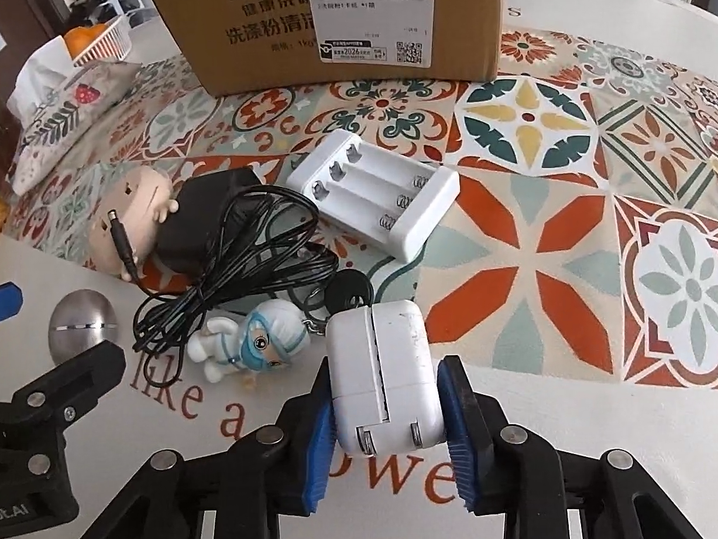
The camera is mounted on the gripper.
Is the white plug adapter at column 381, row 378 small enough across to fit a 5 centimeters opening? Format: JSON

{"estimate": true}

What's the distance from my viewpoint to the white battery charger at column 377, row 194, in cm? Format: JSON

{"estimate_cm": 17.0}

Compute the norm of the vector from the small white-and-blue figurine at column 245, row 343 to the white plug adapter at column 381, row 378. In cm, please. Format: JSON

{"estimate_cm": 6.0}

Which is the more faraway one, the patterned runner at column 677, row 198 or the small white-and-blue figurine at column 245, row 343? Format: JSON

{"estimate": "patterned runner"}

